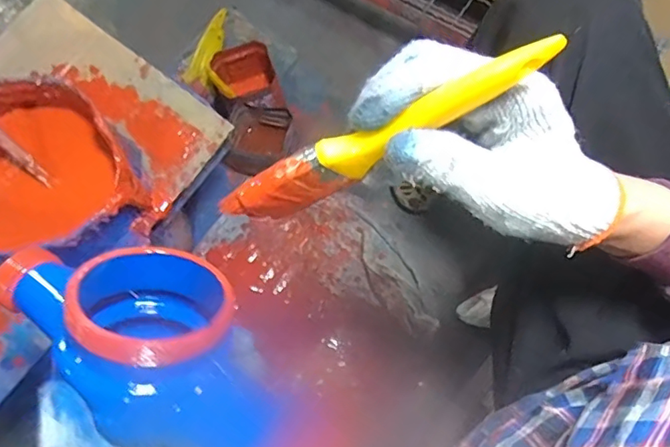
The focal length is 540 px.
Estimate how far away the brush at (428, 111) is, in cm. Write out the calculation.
Edge pixels: (224, 212), (566, 41)
True size parallel to the image plane ≈ 18.1 cm
Size in pixels = sqrt((566 - 224)^2 + (212 - 41)^2) = 382 px
Depth = focal length * true size / size in pixels = 540 * 18.1 / 382 = 25.6 cm
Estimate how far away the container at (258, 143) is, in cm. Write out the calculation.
Edge pixels: (248, 103), (248, 176)
True size parallel to the image plane ≈ 10.7 cm
Size in pixels = 176 - 103 = 73 px
Depth = focal length * true size / size in pixels = 540 * 10.7 / 73 = 79.2 cm
